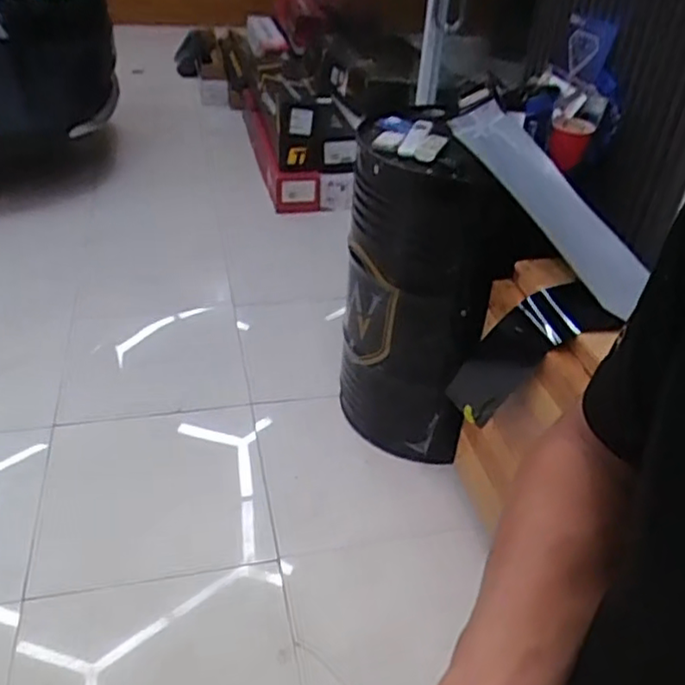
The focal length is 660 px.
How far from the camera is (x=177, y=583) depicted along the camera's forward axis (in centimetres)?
170.8

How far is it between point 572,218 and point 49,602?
1.543m

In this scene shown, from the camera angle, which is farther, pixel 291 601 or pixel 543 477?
pixel 291 601

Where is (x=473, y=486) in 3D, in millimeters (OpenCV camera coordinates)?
(360, 396, 1827)

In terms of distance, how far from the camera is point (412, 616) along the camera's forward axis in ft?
5.374

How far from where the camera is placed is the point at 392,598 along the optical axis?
1.663 m

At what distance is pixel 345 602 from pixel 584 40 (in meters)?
1.482

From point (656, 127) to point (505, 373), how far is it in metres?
0.629

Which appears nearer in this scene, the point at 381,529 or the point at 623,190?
the point at 623,190

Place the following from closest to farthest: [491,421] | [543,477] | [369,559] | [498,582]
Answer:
[498,582] < [543,477] < [491,421] < [369,559]

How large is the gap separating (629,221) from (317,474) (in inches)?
42.11

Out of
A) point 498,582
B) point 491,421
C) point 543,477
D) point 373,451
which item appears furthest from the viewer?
point 373,451

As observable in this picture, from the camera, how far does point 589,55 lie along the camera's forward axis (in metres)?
1.568

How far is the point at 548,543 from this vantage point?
1.285ft

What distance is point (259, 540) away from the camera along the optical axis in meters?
1.761

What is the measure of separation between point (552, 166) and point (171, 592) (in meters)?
1.400

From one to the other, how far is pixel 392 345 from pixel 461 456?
36.9cm

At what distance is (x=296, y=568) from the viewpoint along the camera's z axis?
1.707 meters

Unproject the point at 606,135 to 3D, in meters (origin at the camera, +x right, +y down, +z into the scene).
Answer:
(0.605, -0.473, 1.518)

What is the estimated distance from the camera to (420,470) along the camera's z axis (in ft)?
6.237

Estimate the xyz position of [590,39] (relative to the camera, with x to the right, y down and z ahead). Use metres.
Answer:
(0.588, -0.719, 1.573)

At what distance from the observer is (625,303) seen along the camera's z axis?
155.1 cm
